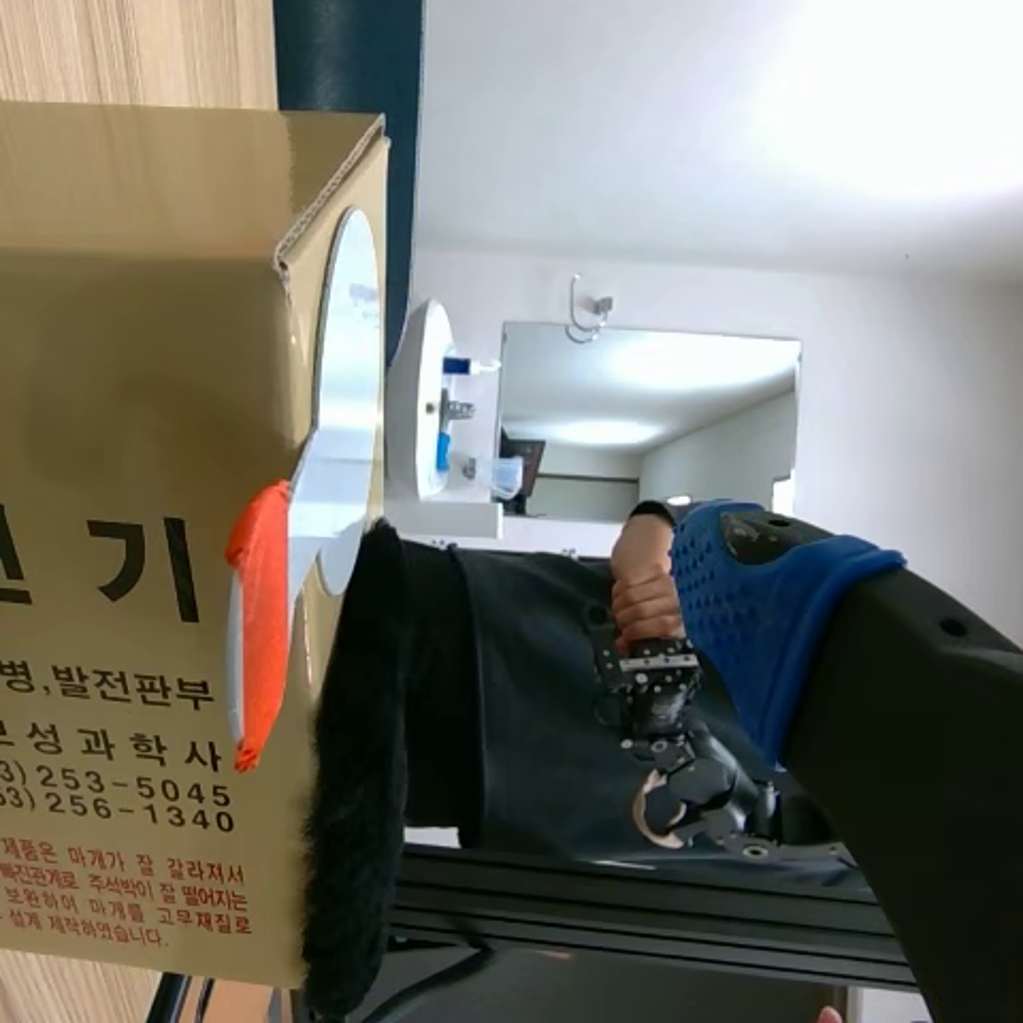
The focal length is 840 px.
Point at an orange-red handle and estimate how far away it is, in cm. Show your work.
Position in the image: (258, 619)
Endpoints: (254, 766), (258, 493)
Size in the image = sqrt((258 - 254)^2 + (766 - 493)^2) = 273 px
Physical size ≈ 3.1 cm
Depth = focal length * physical size / size in the image = 840 * 3.1 / 273 = 9.5 cm
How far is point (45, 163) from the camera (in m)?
0.135
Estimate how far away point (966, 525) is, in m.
2.386
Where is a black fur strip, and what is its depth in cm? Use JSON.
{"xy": [356, 789], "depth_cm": 15.1}
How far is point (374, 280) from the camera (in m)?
0.166
